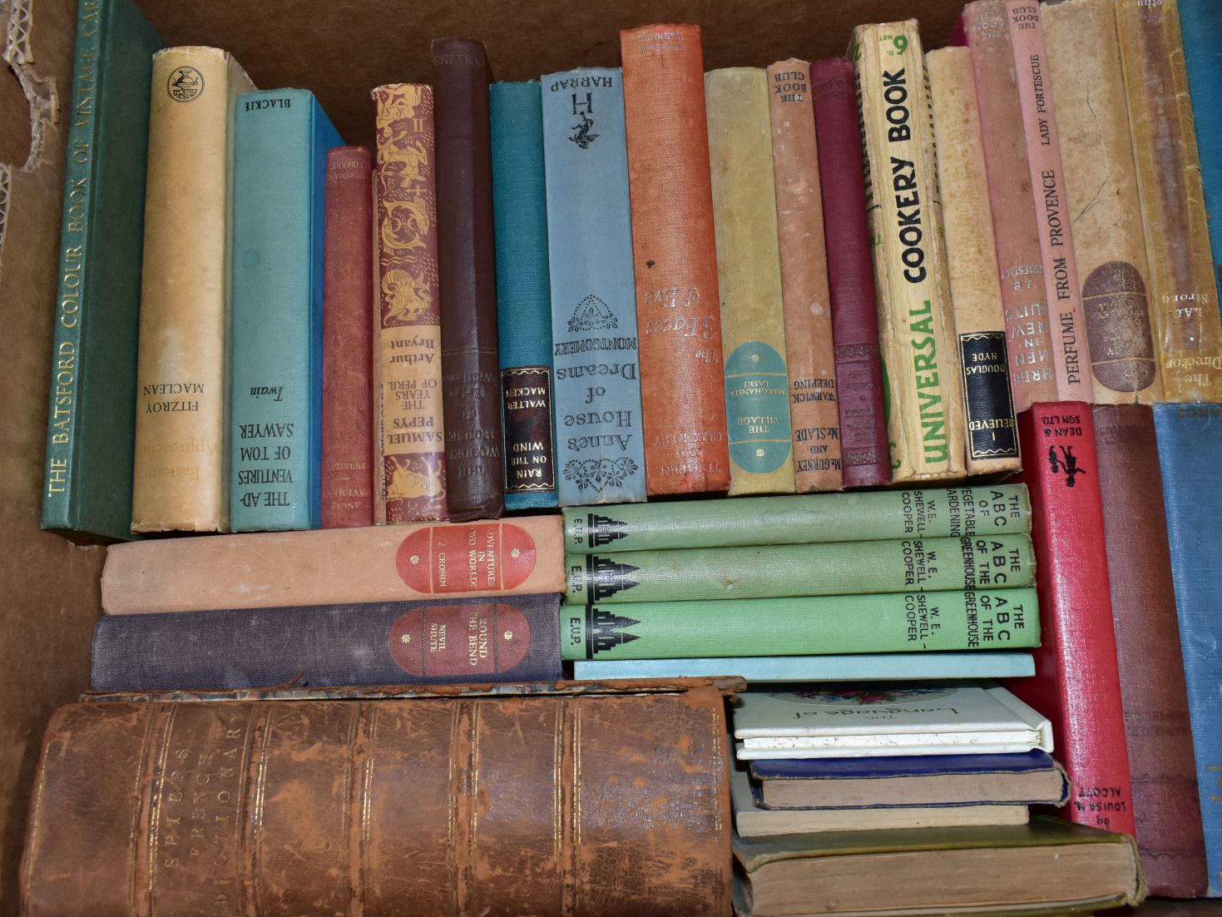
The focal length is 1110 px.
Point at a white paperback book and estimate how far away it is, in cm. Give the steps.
Location: (886, 722)
Opposite edges: (734, 722), (1048, 722)
Apparent size = 1048 − 734 = 314 px
Real size ≈ 12.8 cm
Distance from the camera = focal length × real size / apparent size = 1110 × 12.8 / 314 = 45.2 cm
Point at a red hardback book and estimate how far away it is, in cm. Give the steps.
Location: (1076, 614)
Opposite edges: (1052, 402), (1097, 827)
Apparent size = √((1097 − 1052)² + (827 − 402)²) = 427 px
Real size ≈ 18.1 cm
Distance from the camera = focal length × real size / apparent size = 1110 × 18.1 / 427 = 47.1 cm
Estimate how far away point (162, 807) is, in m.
0.44
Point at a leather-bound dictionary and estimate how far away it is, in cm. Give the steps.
Location: (378, 815)
Opposite edges: (32, 827), (726, 803)
Apparent size = √((726 − 32)² + (827 − 803)²) = 694 px
Real size ≈ 27.2 cm
Distance from the camera = focal length × real size / apparent size = 1110 × 27.2 / 694 = 43.5 cm
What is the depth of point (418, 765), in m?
0.44
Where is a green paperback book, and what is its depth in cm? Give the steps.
Location: (803, 625)
Opposite edges: (560, 634), (1036, 616)
Apparent size = √((1036 − 560)² + (634 − 616)²) = 476 px
Real size ≈ 20.7 cm
Distance from the camera = focal length × real size / apparent size = 1110 × 20.7 / 476 = 48.3 cm
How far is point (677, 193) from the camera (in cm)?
50.0
